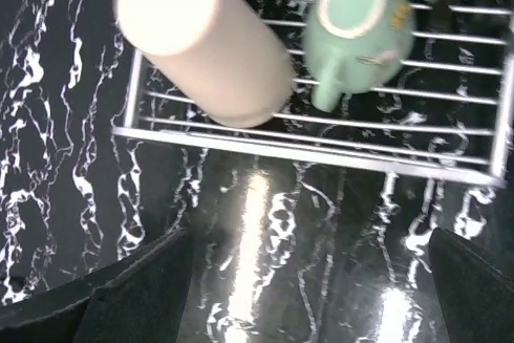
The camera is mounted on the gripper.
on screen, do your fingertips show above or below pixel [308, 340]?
above

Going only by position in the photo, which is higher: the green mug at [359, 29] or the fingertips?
the green mug at [359, 29]

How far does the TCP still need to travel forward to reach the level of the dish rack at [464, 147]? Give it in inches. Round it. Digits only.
7

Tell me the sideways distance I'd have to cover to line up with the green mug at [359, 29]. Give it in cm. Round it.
right by 3

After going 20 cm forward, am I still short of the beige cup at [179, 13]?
no

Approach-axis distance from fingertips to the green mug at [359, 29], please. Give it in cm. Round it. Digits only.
17

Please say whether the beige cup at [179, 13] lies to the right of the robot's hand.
no

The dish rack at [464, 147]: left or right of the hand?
right

